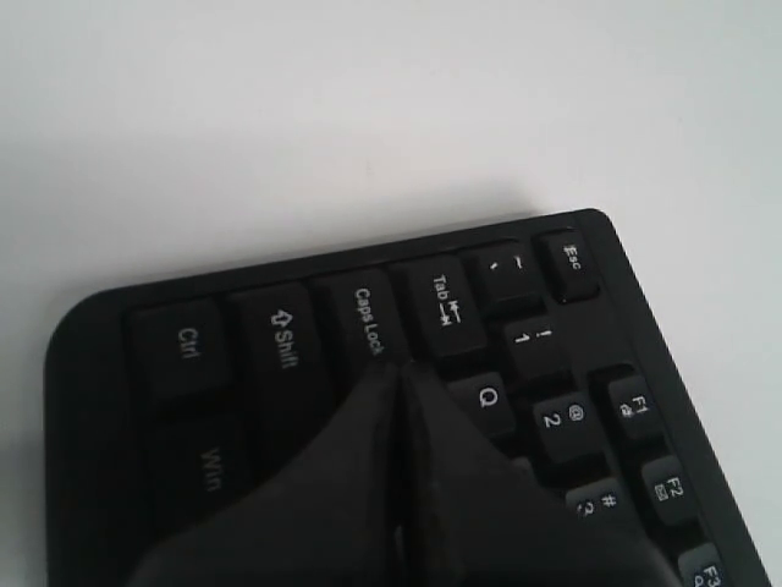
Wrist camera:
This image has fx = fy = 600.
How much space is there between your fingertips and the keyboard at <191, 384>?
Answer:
42 millimeters
